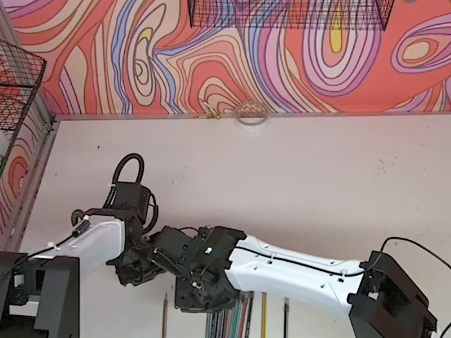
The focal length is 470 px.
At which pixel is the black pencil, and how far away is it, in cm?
(286, 311), 89.6 cm
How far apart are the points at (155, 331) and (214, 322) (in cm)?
11.0
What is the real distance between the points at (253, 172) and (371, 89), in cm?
38.1
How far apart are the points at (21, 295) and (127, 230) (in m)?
0.20
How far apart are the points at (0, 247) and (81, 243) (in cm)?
58.9
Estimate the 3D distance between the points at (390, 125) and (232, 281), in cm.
75.5
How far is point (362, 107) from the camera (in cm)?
124.7
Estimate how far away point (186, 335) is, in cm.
87.4
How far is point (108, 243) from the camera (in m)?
0.65
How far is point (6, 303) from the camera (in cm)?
48.1
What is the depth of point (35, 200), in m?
1.07
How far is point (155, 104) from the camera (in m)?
1.25
